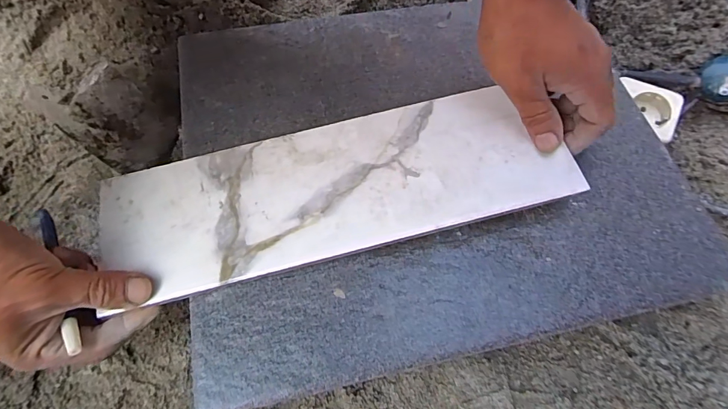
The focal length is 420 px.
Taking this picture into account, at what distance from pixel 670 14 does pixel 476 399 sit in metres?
0.464

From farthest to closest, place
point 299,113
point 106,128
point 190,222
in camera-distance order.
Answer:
1. point 106,128
2. point 299,113
3. point 190,222

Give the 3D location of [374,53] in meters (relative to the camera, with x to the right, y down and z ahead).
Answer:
(0.010, -0.145, 0.405)

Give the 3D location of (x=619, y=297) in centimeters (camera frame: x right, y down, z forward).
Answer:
(18.0, 6.5, 29.8)

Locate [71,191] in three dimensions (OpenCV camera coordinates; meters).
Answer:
(-0.289, -0.013, 0.418)

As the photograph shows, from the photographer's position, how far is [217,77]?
38.7cm

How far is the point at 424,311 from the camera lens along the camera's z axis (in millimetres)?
292

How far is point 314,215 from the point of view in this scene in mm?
308

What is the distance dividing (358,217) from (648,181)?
0.779ft

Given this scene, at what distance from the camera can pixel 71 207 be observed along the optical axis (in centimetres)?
41.0

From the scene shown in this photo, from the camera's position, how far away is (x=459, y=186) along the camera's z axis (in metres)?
0.309

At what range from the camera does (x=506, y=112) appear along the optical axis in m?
0.339

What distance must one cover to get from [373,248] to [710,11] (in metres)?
0.468

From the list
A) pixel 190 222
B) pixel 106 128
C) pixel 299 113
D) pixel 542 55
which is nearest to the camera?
pixel 542 55

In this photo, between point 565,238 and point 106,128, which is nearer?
point 565,238

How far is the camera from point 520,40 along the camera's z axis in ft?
0.914

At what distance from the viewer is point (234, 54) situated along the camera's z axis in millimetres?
403

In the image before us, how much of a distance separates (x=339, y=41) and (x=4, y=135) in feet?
1.199

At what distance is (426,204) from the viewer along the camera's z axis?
0.306 m

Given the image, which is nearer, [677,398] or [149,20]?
[677,398]

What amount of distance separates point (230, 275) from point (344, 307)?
3.21 inches

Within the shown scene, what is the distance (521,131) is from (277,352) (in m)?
0.243

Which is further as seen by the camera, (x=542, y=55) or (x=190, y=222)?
(x=190, y=222)
